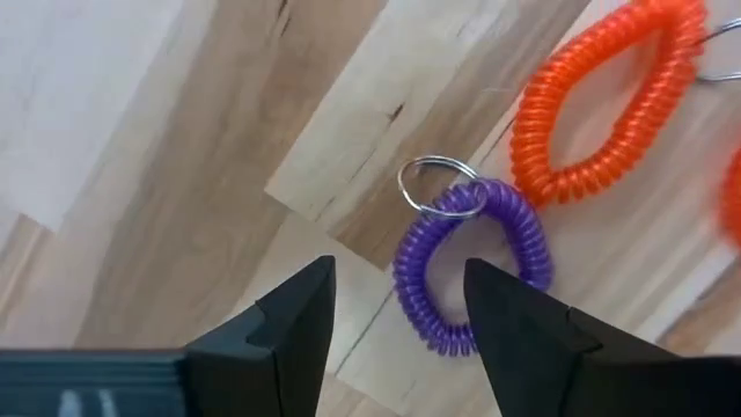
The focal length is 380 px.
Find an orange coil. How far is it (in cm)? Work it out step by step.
Pixel: (673, 16)
Endpoints: (562, 47), (653, 138)
Size in pixels = √((653 - 562)² + (138 - 47)²) = 129 px
True size ≈ 3.3 cm
Distance from the camera = focal length · true size / size in pixels = 380 · 3.3 / 129 = 9.7 cm
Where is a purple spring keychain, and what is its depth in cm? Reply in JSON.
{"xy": [488, 197], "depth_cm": 10.0}
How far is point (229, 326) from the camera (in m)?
0.064
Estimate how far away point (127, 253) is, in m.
0.111
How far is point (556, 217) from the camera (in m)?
0.108
